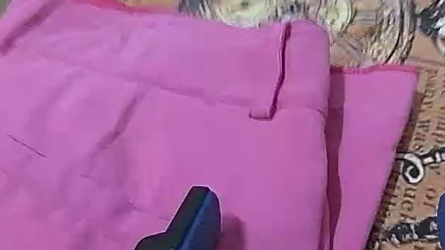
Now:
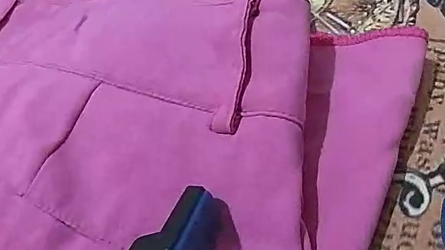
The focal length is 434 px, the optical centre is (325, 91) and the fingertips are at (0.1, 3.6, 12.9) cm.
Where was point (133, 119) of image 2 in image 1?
[180, 114]
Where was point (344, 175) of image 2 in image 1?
[357, 168]
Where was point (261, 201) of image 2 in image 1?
[291, 185]
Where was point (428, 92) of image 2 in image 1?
[420, 100]
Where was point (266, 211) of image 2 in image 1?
[296, 192]
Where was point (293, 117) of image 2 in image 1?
[321, 110]
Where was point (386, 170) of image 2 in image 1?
[388, 165]
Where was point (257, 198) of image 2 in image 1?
[288, 181]
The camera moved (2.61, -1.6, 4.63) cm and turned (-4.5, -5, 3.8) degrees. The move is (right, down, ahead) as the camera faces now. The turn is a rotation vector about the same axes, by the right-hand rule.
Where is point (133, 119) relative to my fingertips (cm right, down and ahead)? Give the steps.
Match in image 1: (180, 114)
Lens distortion: too large to triangulate
Depth by eye ≈ 13.5 cm
Right of the camera ≈ -6.4 cm
Down from the camera ≈ 0.9 cm
Offset = (right, down, depth) - fingertips = (-6.4, 0.9, 13.5) - (0.1, 3.6, 12.9) = (-6.5, -2.7, 0.6) cm
If I closed now, would that point be between the fingertips? no
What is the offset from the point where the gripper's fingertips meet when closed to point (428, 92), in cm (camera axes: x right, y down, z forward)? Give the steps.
Match in image 1: (420, 100)
Lens distortion: small
Corrected for the turn = (420, 100) rotated by (4.5, 5, -3.8) degrees = (460, 58)
Shift in y = 58 - 92 = -34 px
Pixels from centre = 58 - 91 = -33 px
Depth = (focal length × move down - pixels from centre × move ahead) / shift = (434 × (-1.6) - (-33) × 4.63) / (-34) = (-694.4 - (-152.79)) / (-34) = -541.61 / (-34) = 15.9 cm
Right of the camera = (x - centre x) × depth / focal length = (428 - 325) × 15.9 / 434 = 3.8 cm
Down from the camera = (y - centre y) × depth / focal length = (92 - 91) × 15.9 / 434 = 0.0 cm
Offset = (right, down, depth) - fingertips = (3.8, 0.0, 15.9) - (0.1, 3.6, 12.9) = (3.7, -3.6, 3.0) cm
If I closed now, would that point be between the fingertips? no
